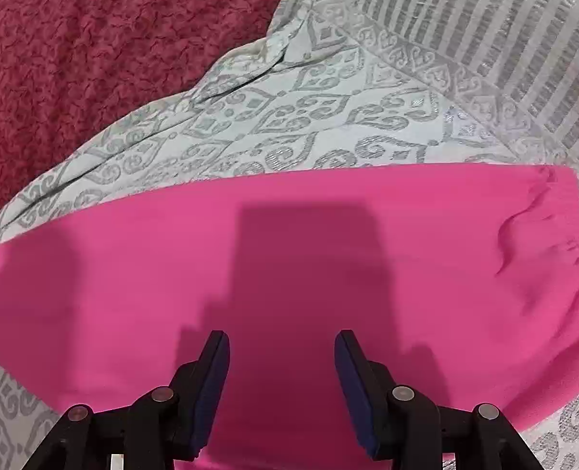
Q: Locate any bedspread with one point.
A: (x=281, y=117)
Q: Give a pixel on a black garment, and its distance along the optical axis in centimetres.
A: black garment not found
